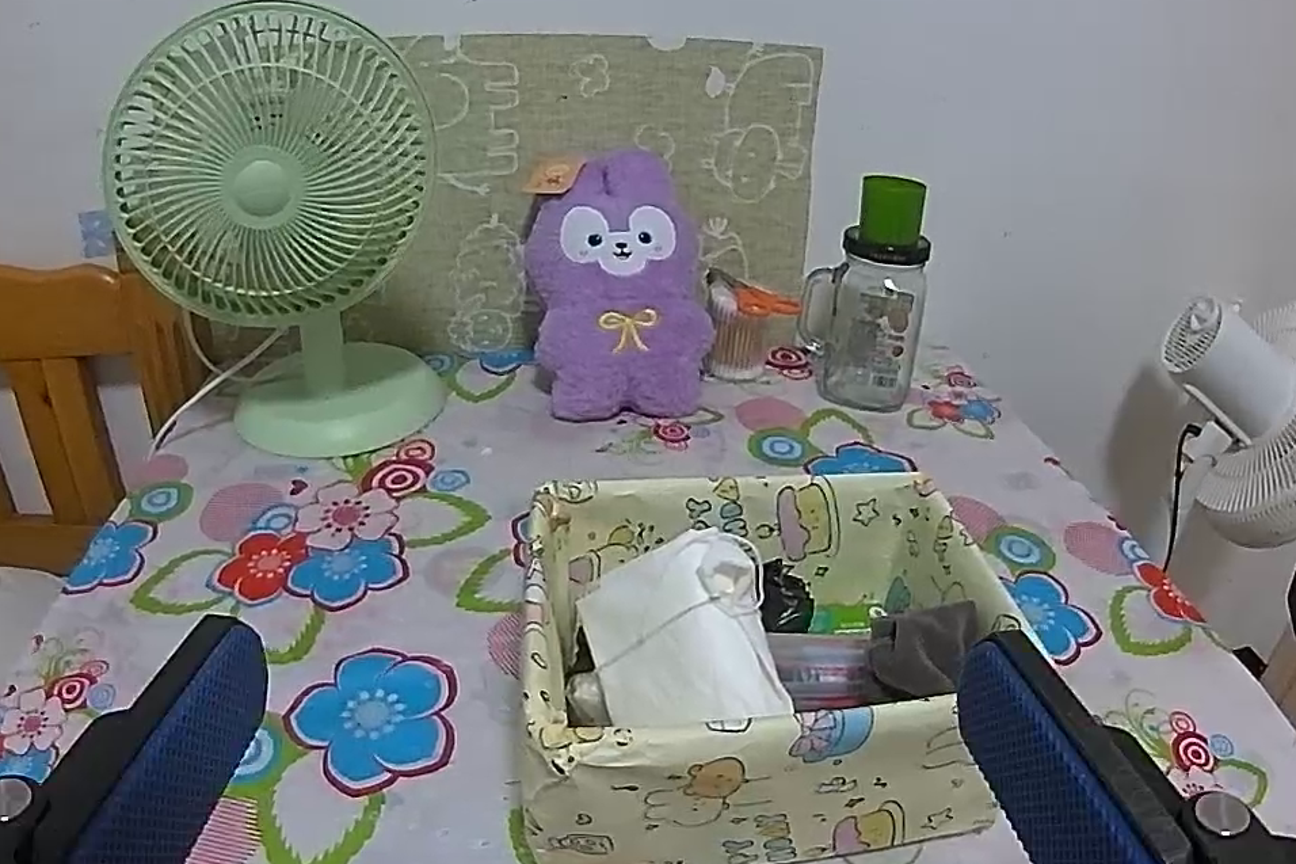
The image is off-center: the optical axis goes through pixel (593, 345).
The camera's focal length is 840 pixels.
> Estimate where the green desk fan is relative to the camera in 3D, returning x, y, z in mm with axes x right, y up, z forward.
[-198, 87, 468]
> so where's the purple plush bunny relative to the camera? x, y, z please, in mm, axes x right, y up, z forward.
[8, 68, 622]
